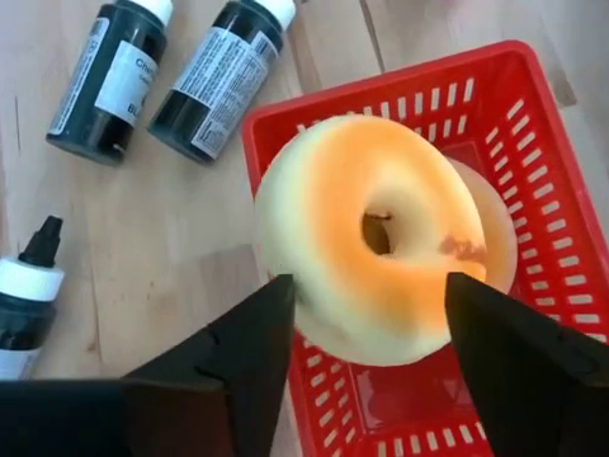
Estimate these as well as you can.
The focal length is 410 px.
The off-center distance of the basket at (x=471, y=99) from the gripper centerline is 5 centimeters right.
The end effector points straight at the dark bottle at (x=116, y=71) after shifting 12 centimeters left and 6 centimeters up.
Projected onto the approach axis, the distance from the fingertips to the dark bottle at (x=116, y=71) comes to 12 centimeters.
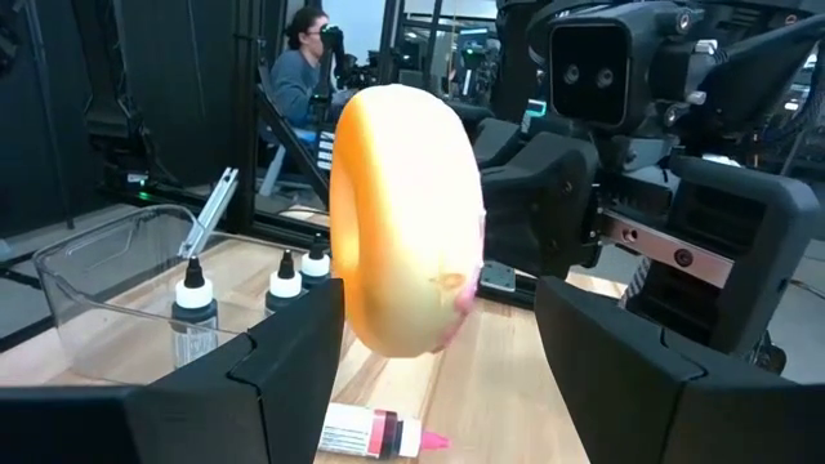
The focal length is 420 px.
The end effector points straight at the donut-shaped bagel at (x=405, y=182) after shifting 1 centimeter left and 3 centimeters up.
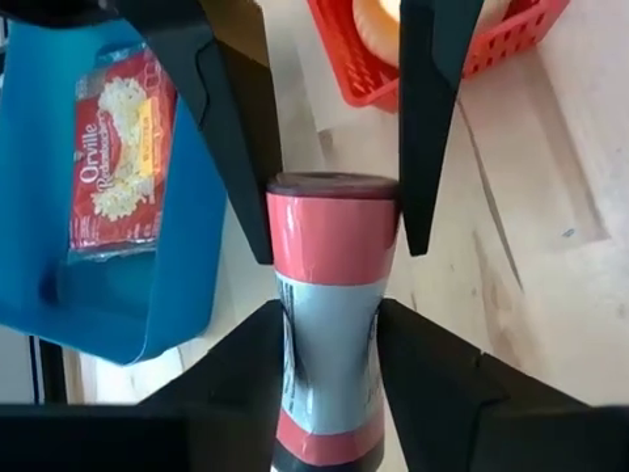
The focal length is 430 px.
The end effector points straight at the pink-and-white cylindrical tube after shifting 0 centimeters left and 3 centimeters up.
